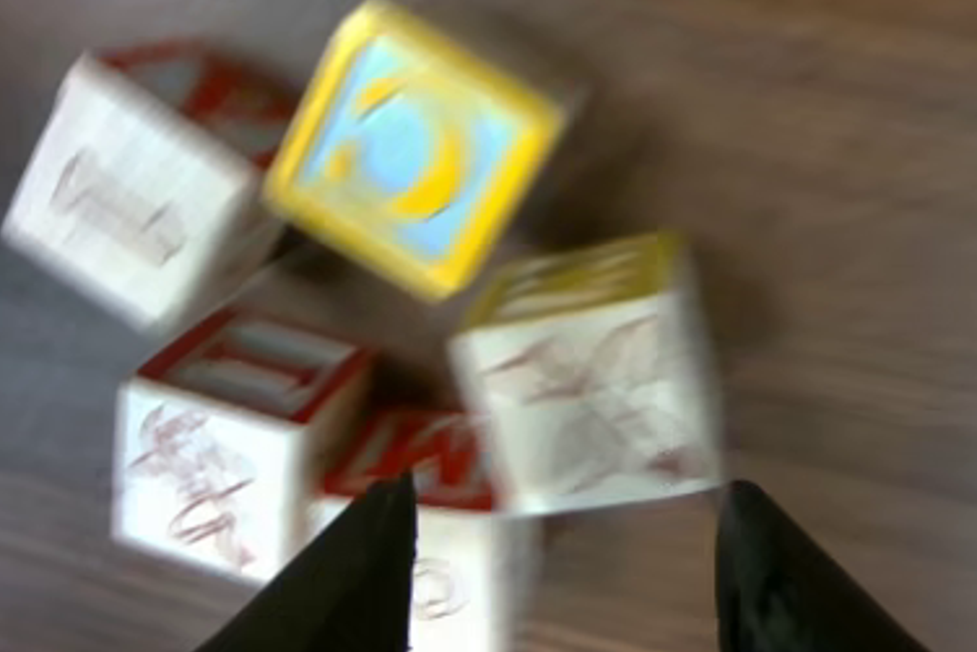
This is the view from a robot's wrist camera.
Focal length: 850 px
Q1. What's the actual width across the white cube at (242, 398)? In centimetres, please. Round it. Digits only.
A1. 3

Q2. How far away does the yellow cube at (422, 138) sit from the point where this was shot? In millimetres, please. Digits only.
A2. 106

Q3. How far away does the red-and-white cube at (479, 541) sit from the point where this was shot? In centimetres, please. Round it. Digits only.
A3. 12

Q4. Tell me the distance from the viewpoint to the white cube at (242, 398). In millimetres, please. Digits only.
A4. 126

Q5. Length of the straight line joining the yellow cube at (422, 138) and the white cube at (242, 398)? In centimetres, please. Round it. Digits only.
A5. 5

